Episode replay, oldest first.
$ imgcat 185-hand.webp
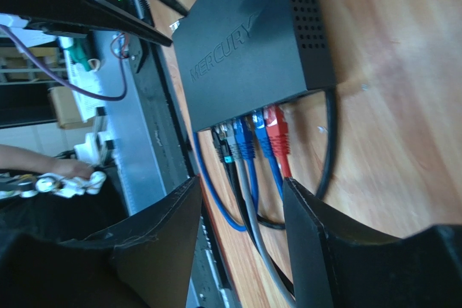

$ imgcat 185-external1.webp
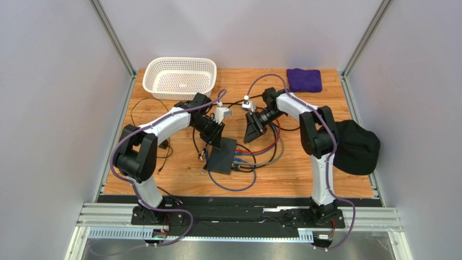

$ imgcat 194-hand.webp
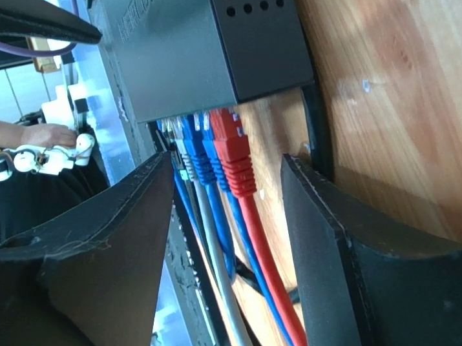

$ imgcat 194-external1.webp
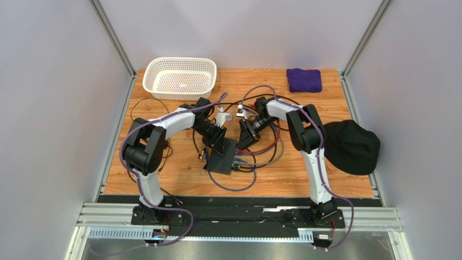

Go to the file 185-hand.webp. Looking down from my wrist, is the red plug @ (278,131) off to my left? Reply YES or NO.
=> NO.
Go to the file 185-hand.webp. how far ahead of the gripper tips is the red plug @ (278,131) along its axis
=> About 4.4 cm along the axis.
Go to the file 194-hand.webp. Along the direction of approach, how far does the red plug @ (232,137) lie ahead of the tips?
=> Around 0.6 cm to go.
